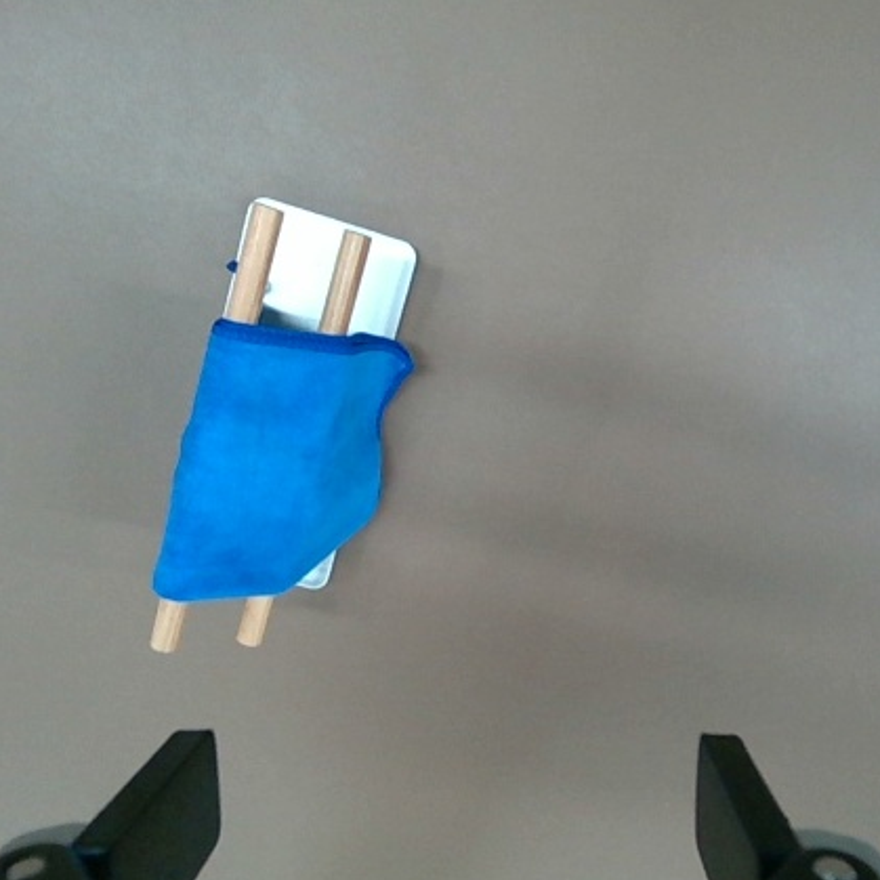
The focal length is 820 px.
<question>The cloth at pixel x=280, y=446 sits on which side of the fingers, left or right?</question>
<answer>Left</answer>
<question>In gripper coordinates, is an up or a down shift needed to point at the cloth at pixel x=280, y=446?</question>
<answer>Up</answer>
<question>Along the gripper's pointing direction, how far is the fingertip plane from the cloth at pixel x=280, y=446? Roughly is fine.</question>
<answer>About 10 inches</answer>
